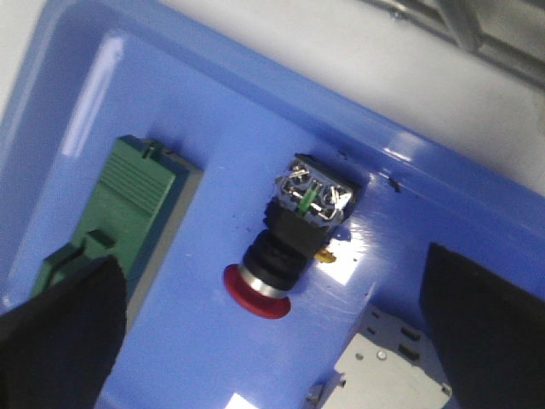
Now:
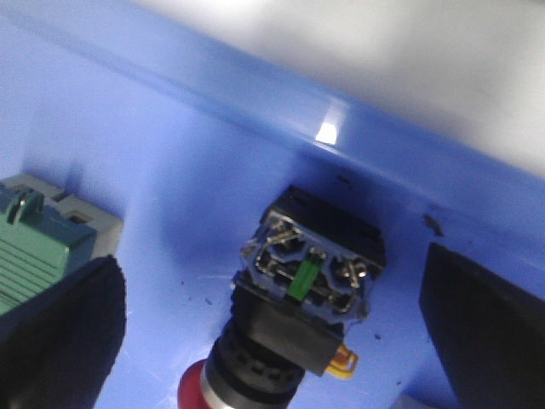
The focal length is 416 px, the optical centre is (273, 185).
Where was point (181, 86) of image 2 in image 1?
[252, 85]
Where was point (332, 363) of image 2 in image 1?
[319, 255]
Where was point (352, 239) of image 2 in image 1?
[338, 178]
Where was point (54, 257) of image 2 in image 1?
[165, 180]
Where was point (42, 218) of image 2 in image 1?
[161, 157]
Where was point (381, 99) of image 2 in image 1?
[369, 106]
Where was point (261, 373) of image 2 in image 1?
[276, 256]
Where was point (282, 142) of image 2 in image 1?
[307, 128]
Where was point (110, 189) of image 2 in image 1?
[198, 152]
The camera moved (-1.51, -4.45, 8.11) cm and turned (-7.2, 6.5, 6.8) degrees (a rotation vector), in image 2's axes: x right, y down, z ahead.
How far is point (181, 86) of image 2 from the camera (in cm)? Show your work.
Match in image 1: (252, 85)
Lens distortion: small
With the camera's turn undone = (252, 85) rotated by (7.2, -6.5, -6.8) degrees = (187, 32)
Shift in y = 32 - 86 = -54 px
Pixels from centre = 32 - 185 = -153 px
Depth = (focal length × move down - pixels from centre × move ahead) / shift = (416 × (-4.45) - (-153) × 8.11) / (-54) = (-1851.2 - (-1240.83)) / (-54) = -610.37 / (-54) = 11.3 cm
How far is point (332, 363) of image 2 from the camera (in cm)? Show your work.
Match in image 1: (319, 255)
Lens distortion: small
With the camera's turn undone = (319, 255) rotated by (7.2, -6.5, -6.8) degrees = (276, 199)
Shift in y = 199 - 363 = -164 px
Pixels from centre = 199 - 185 = 14 px
Depth = (focal length × move down - pixels from centre × move ahead) / shift = (416 × (-4.45) - 14 × 8.11) / (-164) = (-1851.2 - 113.54) / (-164) = -1964.74 / (-164) = 12.0 cm
